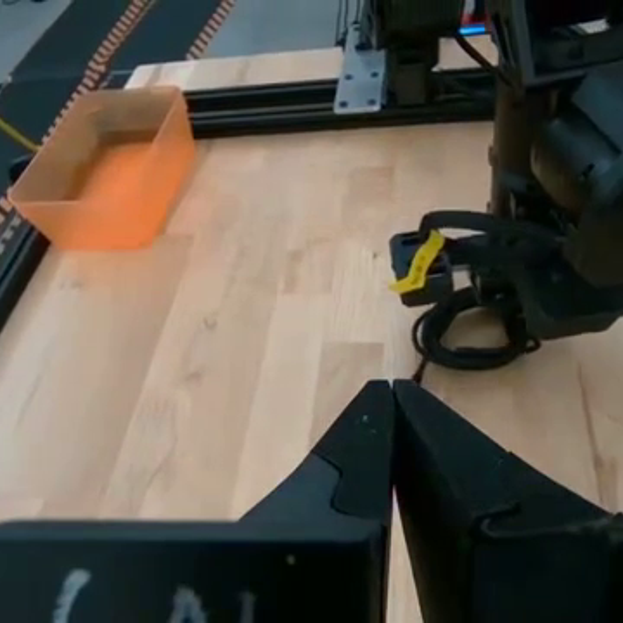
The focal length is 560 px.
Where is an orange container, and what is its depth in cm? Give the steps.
Pixel: (118, 158)
Opposite edges: (58, 246), (174, 88)
Size in pixels = sqrt((174 - 58)^2 + (246 - 88)^2) = 196 px
Physical size: about 20.5 cm
Depth = focal length * physical size / size in pixels = 560 * 20.5 / 196 = 58.6 cm
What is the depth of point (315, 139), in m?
0.610
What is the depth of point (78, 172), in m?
0.596
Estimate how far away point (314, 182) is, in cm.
56.5
